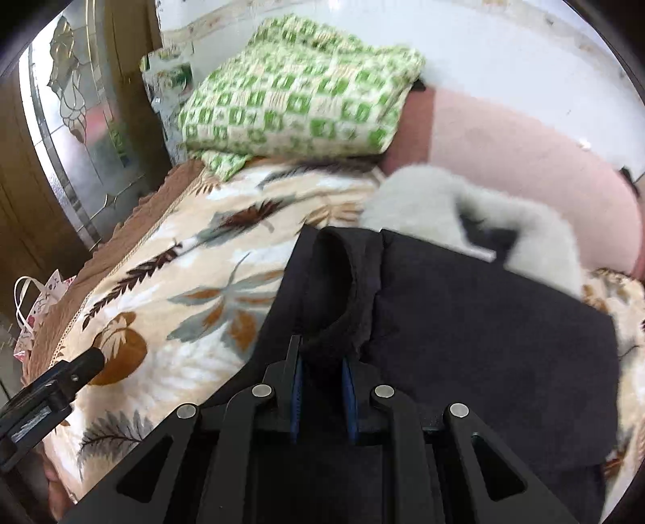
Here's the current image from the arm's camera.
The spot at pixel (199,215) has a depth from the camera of 40 cm.
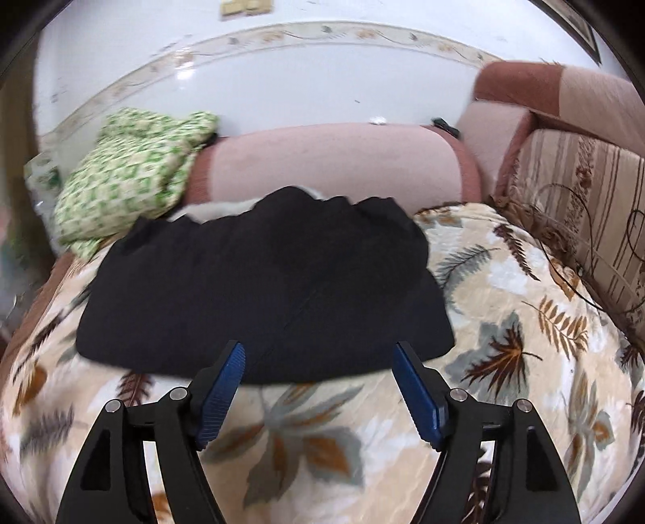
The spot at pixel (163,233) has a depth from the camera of 31 cm.
